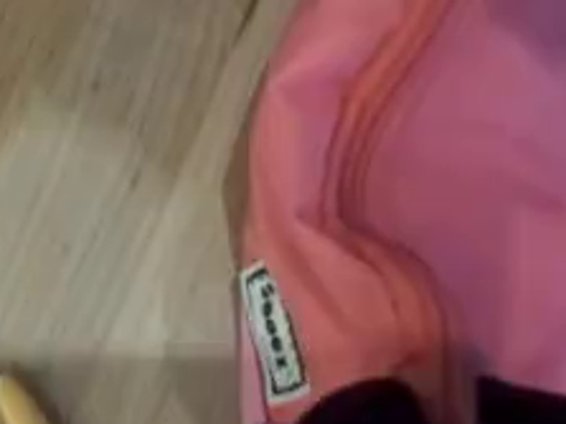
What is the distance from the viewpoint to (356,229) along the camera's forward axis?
202mm

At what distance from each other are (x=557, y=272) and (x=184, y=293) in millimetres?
105

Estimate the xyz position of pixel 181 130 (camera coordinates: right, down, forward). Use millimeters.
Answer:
(-31, -24, 283)

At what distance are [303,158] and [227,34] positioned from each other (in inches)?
3.93

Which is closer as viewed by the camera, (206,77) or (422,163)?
(422,163)

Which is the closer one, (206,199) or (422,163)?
(422,163)

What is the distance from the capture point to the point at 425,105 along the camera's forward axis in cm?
21.3

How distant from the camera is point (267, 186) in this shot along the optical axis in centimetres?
21.0

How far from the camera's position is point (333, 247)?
0.657ft

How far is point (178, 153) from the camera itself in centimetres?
28.1

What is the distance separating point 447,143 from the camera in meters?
0.215

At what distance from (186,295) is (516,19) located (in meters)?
0.116

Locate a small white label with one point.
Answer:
[275,336]

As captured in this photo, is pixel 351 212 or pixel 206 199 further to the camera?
pixel 206 199

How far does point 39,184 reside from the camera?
0.272 metres

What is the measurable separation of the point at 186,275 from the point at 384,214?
0.083 m

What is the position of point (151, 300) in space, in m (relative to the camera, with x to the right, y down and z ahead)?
(-0.039, 0.026, 0.267)

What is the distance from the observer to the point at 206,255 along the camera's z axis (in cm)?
27.3
